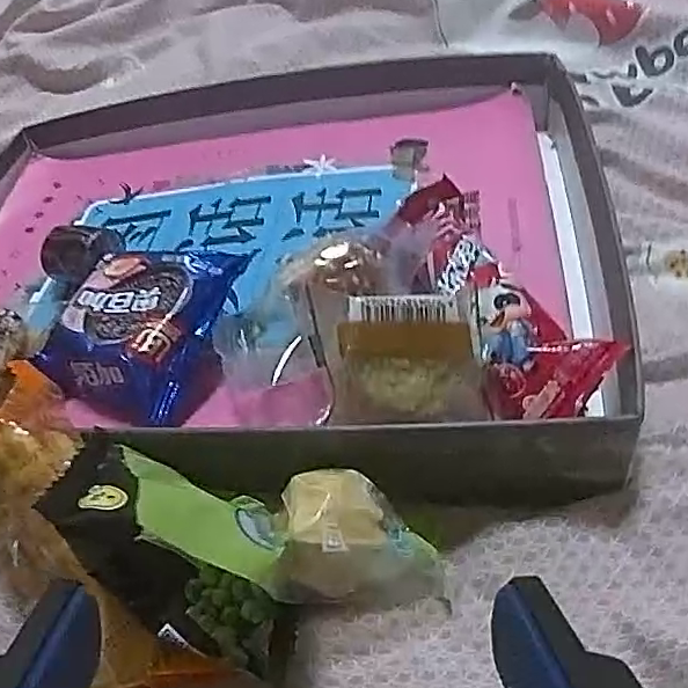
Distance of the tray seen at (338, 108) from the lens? The depth is 34.2 cm.
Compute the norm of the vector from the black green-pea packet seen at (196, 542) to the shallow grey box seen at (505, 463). 8.6 cm
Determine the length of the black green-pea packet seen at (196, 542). 6.0 cm end to end.
